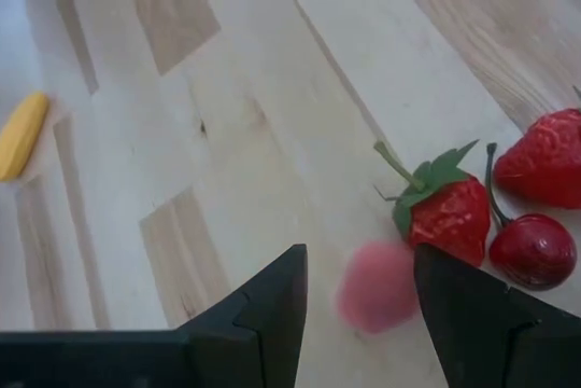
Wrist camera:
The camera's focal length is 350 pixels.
To list the cherry at (534,251) after the strawberry at (445,216) when naming things across the image from one edge to the other, which edge, right or left, do you begin at?
left
Suppose the strawberry at (445,216) was accidentally set down in the cherry at (534,251)'s spot. To return it, should it go right or left in this view?
left
